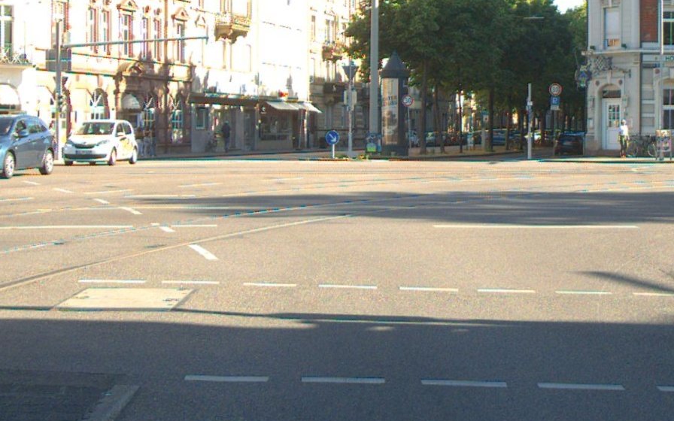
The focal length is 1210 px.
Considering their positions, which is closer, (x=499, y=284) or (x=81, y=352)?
(x=81, y=352)

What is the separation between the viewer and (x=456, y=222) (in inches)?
686

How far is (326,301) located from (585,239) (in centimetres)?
608

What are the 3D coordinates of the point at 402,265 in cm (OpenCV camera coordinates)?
(67, 52, 1239)

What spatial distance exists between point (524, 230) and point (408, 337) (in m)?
7.96

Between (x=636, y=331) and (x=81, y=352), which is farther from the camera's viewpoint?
(x=636, y=331)

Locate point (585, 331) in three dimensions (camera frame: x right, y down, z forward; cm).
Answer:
(180, 83, 883)

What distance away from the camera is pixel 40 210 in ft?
63.4

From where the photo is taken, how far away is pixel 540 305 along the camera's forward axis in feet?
32.7

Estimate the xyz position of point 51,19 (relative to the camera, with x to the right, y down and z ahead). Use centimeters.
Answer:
(-1422, -907, 6069)

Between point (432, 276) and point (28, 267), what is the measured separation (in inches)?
152

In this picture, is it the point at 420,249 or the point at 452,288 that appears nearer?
the point at 452,288

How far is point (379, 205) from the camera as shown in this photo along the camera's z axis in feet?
66.3

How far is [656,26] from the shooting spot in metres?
56.9

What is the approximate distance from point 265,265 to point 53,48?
167 feet

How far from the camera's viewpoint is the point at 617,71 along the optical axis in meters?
57.7

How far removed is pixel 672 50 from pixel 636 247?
44913mm

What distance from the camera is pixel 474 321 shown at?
357 inches

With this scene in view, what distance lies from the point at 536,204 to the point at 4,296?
12313mm

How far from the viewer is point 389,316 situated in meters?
9.23

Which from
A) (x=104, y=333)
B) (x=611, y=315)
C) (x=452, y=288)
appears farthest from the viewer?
(x=452, y=288)

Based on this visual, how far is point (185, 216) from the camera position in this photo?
58.9 ft

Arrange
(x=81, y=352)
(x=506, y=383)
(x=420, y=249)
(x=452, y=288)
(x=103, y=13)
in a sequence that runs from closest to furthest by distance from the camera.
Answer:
1. (x=506, y=383)
2. (x=81, y=352)
3. (x=452, y=288)
4. (x=420, y=249)
5. (x=103, y=13)
